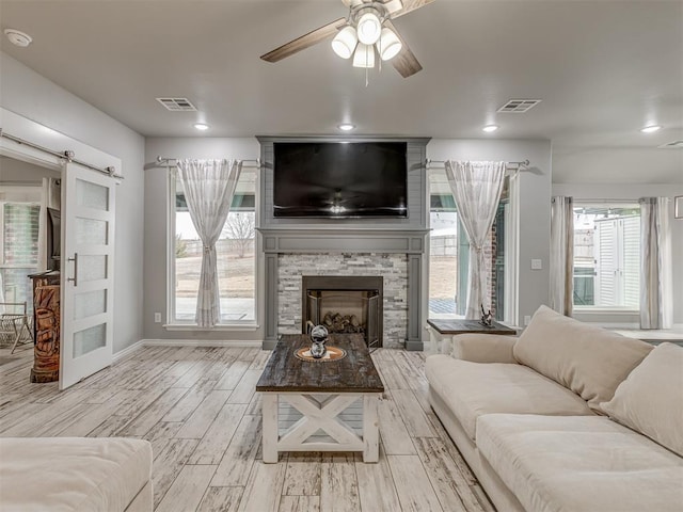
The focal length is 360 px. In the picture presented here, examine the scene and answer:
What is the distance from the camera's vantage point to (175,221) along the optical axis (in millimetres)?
4738

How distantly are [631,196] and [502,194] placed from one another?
2710mm

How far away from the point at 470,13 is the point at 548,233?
3.36 m

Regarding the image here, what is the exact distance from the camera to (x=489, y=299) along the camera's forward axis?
16.1 feet

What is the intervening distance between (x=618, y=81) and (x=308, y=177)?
3.18 metres

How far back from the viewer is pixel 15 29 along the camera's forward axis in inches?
95.1

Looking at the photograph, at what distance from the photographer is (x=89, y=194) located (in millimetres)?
3598

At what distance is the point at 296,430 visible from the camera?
2.17 m

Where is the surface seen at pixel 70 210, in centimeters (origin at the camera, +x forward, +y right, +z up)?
(327, -244, 41)

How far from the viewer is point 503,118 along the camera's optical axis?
13.0ft

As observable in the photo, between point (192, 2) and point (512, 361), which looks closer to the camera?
point (192, 2)

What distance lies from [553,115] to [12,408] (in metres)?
5.61

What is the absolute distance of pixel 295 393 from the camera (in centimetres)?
211

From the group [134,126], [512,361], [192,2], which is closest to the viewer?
[192,2]

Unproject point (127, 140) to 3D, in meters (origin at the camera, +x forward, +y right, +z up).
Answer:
(4.29, -2.53, 1.37)

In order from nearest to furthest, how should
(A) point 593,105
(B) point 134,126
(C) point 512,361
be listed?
(C) point 512,361
(A) point 593,105
(B) point 134,126

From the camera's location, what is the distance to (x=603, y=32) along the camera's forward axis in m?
2.39

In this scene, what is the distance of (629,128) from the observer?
4.27 metres

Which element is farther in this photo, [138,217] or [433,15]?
[138,217]

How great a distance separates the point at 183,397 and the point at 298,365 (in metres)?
1.30

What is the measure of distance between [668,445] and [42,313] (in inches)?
178

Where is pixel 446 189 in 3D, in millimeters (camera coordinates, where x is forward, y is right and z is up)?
(4855, 1407, 893)
